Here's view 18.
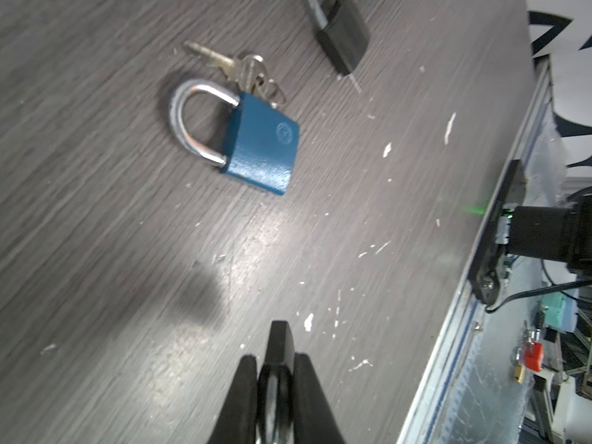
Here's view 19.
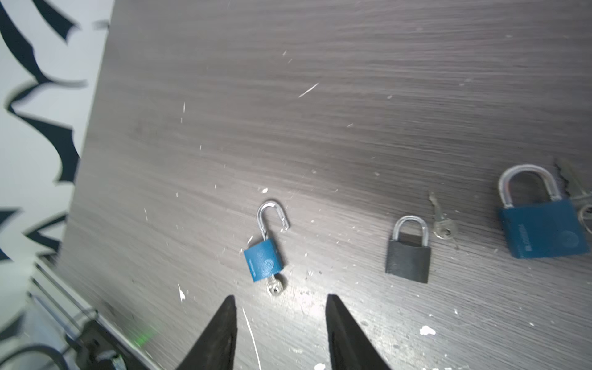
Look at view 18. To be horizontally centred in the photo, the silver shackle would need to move right.
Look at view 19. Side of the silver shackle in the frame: right.
